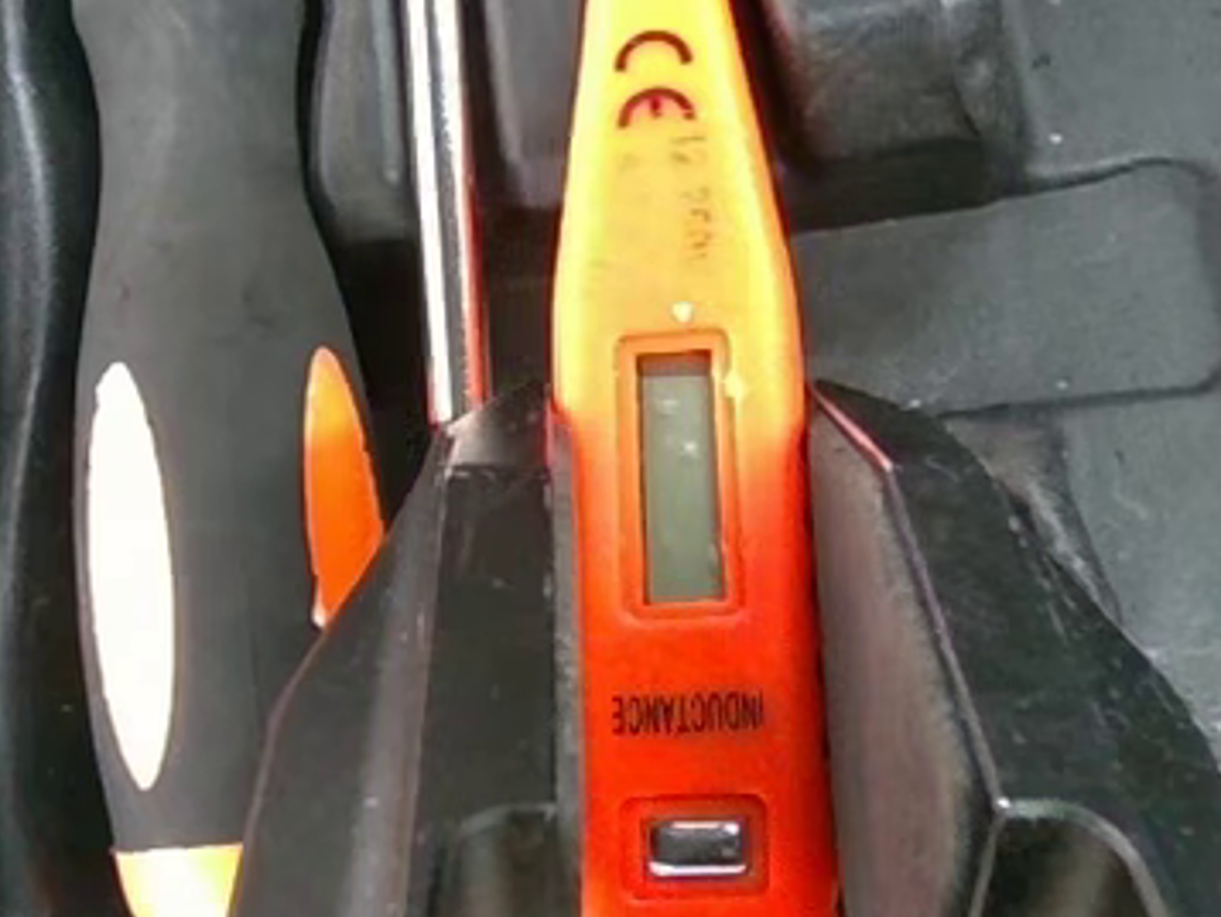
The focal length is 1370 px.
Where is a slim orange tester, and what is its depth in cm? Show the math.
Location: (661, 391)
Opposite edges: (559, 454), (802, 445)
Span in pixels = sqrt((802 - 559)**2 + (454 - 445)**2) = 243 px
True span ~ 1.6 cm
Depth = focal length * true span / span in pixels = 1370 * 1.6 / 243 = 9.0 cm
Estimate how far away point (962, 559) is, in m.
0.074
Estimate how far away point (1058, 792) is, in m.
0.060
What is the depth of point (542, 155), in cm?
10.2
